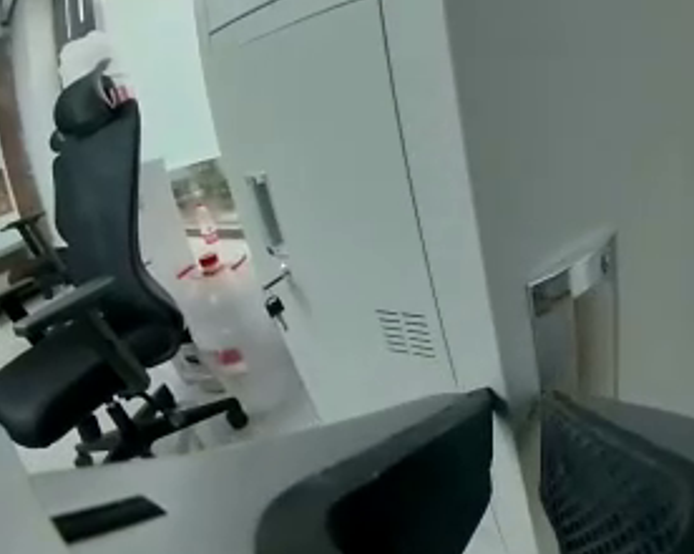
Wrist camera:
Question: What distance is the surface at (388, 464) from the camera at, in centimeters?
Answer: 7.3 cm

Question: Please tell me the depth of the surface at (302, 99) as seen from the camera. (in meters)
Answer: 0.386 m

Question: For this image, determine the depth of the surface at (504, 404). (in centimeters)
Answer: 10.5 cm

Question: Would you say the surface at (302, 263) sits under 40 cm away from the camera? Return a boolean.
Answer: False

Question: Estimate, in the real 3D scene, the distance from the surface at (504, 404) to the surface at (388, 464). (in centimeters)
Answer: 4.9 cm

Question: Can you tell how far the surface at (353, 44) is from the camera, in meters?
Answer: 0.318 m

